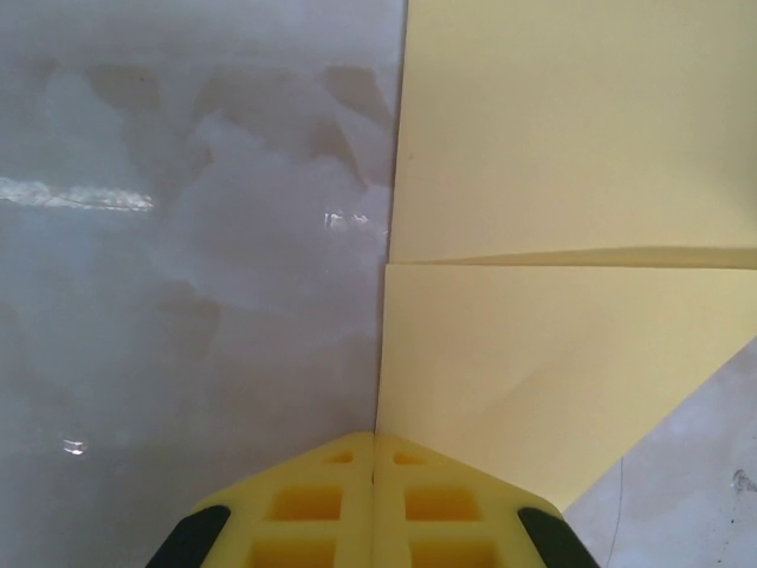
Q: Report the paper located at 568,178's offset above or below the gripper's aim line in the end effector's frame. Write numbers in words.
A: up five centimetres
Q: In which lateral direction, left or right, does the paper located at 568,178 sit relative to the gripper?
A: right
Q: What's the depth to the paper located at 568,178? Write numbers in words.
A: nine centimetres
